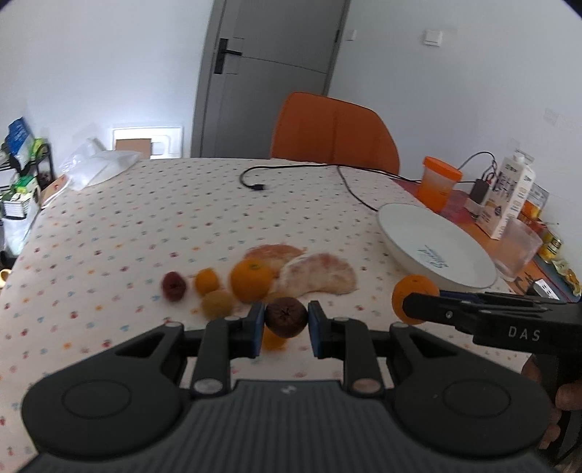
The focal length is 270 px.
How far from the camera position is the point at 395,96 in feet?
3.825

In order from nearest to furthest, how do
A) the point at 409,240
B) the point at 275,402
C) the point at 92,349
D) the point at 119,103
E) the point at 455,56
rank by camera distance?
1. the point at 275,402
2. the point at 92,349
3. the point at 409,240
4. the point at 455,56
5. the point at 119,103

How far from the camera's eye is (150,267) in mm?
248

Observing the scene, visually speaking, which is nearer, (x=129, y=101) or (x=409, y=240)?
(x=409, y=240)

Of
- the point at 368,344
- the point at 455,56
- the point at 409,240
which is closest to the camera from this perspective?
the point at 368,344

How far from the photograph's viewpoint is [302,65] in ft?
5.032

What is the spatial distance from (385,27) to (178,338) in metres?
1.721

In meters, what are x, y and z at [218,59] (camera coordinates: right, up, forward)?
(-0.421, 1.111, 1.328)

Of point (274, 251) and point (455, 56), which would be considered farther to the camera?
point (455, 56)

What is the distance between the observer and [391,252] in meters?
0.330

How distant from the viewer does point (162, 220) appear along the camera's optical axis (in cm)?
31.7

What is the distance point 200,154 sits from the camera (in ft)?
5.455

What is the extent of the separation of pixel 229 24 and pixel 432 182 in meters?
1.508

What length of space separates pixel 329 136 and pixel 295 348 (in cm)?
77.7

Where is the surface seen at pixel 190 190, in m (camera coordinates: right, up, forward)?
(-0.153, 0.082, 0.398)

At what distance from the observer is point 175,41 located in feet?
3.824

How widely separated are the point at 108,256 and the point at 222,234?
0.458 feet

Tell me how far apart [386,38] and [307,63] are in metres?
0.599

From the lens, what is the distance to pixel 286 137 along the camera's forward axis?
2.385 feet

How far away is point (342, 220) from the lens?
0.412 metres

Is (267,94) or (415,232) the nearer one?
(415,232)

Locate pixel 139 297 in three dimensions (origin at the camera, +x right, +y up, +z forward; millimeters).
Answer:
(-134, -49, 215)

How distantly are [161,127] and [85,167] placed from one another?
1363 mm
